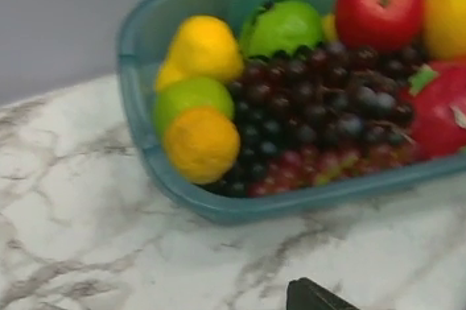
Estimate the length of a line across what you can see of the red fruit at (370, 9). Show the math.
True span ≈ 7.3 cm
Edge pixels: (335, 9), (423, 9)
Span in the image = 423 - 335 = 88 px
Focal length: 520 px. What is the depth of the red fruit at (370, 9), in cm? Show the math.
Depth = focal length × true span / span in the image = 520 × 7.3 / 88 = 43.1 cm
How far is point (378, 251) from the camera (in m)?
0.456
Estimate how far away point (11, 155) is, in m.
0.512
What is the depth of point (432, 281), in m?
0.443
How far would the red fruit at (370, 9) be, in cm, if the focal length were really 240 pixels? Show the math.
Depth = focal length × true span / span in the image = 240 × 7.3 / 88 = 19.9 cm
